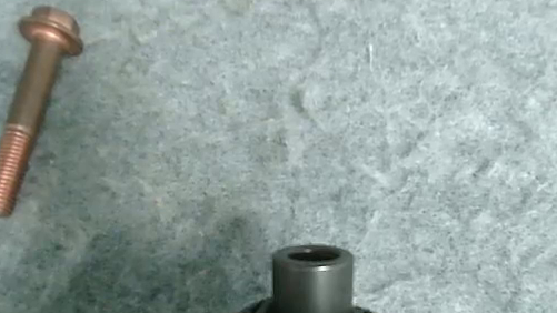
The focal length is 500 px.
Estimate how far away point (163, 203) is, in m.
0.168
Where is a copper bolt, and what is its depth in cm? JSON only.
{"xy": [50, 28], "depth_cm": 17.2}
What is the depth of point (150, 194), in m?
0.168
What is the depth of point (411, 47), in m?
0.205
